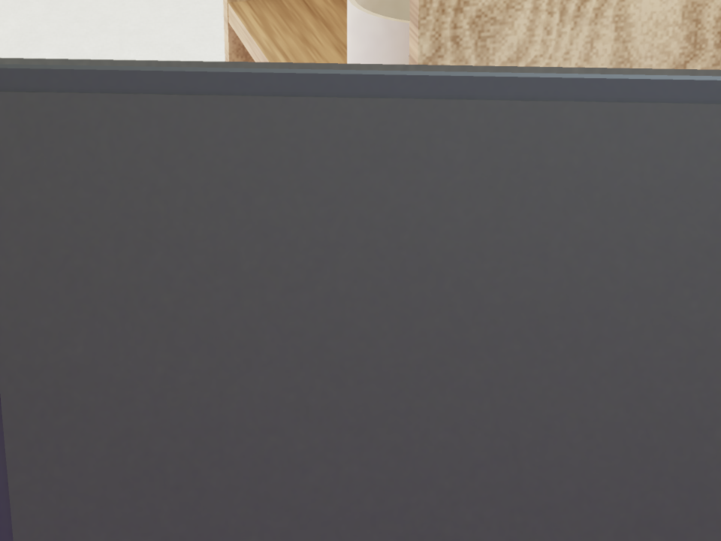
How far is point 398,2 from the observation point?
1.058m

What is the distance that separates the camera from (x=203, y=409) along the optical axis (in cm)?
70.4

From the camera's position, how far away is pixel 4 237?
0.679 m

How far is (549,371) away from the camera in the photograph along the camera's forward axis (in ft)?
2.268

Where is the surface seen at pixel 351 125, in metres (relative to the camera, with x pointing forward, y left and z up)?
(0.655, 0.003, 0.047)

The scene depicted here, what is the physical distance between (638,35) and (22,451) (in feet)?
1.117

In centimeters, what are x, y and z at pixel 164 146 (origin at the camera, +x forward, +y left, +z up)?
(66.1, 6.4, 4.1)

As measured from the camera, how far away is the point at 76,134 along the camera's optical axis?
2.168ft

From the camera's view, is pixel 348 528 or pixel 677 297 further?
pixel 348 528

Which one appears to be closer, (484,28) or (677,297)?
(677,297)

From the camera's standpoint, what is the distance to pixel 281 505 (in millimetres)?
720

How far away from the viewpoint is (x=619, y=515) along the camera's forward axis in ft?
2.347

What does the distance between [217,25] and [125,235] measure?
13.379ft

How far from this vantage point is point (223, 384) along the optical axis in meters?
0.700

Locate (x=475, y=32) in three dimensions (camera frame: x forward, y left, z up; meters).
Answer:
(0.864, -0.049, 0.102)

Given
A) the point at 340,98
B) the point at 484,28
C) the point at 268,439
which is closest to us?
the point at 340,98

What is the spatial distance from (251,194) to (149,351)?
0.070 m

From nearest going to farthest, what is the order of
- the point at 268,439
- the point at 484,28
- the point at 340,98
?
1. the point at 340,98
2. the point at 268,439
3. the point at 484,28

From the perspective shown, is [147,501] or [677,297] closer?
[677,297]

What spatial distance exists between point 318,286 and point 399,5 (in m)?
0.406

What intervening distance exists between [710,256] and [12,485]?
26.0cm

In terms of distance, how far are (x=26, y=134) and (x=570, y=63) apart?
0.993ft

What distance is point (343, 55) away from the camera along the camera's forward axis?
3.828 feet
